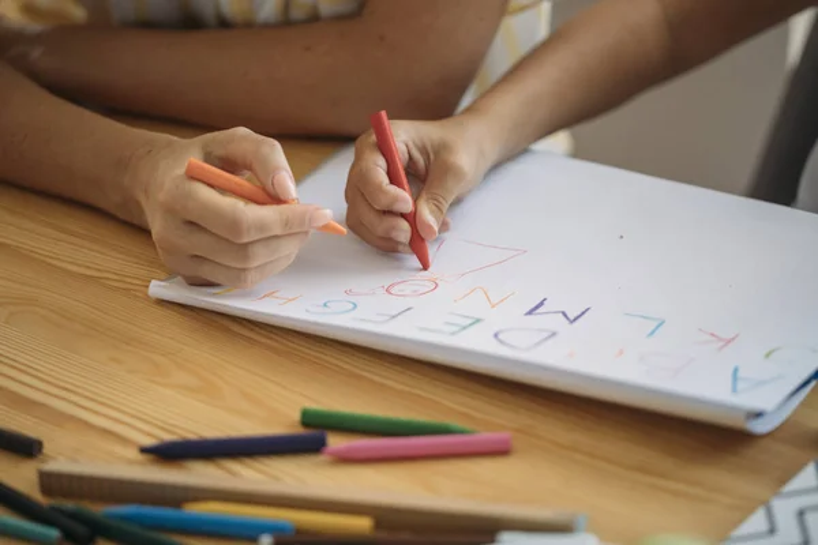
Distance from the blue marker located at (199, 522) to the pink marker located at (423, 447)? ~131 millimetres
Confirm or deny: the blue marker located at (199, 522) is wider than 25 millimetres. No
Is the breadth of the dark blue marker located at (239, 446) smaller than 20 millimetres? Yes
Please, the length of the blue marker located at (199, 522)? ~101 millimetres
